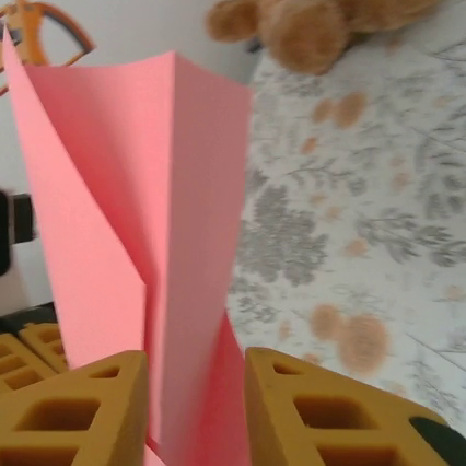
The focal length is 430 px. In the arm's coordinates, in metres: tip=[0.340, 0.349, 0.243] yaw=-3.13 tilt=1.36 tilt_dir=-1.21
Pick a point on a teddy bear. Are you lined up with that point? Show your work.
Teddy bear: pixel (307, 3)
Spot straight below the gripper: right of the image
Offset right in the image ≈ 0.000 m
Offset up in the image ≈ 0.309 m
Image right, in the arm's axes = (cos(yaw), sin(yaw)) = (cos(-3.13), sin(-3.13)) = (-1.000, -0.012)
Image up, in the arm's axes = (-sin(yaw), cos(yaw)) = (0.012, -1.000)
Move = offset right × image right + offset up × image up = 0.000 × (-1.000, -0.012) + 0.309 × (0.012, -1.000) = (0.004, -0.309) m
Goal = tip + move = (0.340, 0.349) + (0.004, -0.309) = (0.344, 0.040) m
Length of the move = √(0.004² + (-0.309)²) = 0.309 m
Lined up (within 0.02 m)? 0.309 ≥ 0.02, so no
